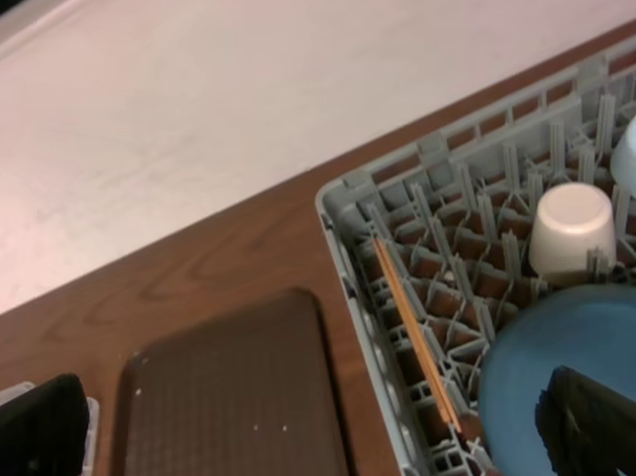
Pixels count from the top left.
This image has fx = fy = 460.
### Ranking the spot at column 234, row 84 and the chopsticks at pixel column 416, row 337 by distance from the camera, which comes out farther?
The farther one is the spot at column 234, row 84.

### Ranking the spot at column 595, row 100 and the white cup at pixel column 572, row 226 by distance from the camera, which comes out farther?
The farther one is the spot at column 595, row 100.

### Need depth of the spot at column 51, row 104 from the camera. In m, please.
The depth is 0.580 m.

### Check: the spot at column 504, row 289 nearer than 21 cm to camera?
No

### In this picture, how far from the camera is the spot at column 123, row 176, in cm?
68.3 cm.

